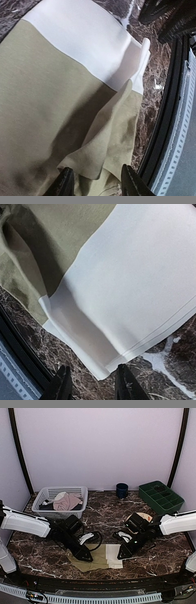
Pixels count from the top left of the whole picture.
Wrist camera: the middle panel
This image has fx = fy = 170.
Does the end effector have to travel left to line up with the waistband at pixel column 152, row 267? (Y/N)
N

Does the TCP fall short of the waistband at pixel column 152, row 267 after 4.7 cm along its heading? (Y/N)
N

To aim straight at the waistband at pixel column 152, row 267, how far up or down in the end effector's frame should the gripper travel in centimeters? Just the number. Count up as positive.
6

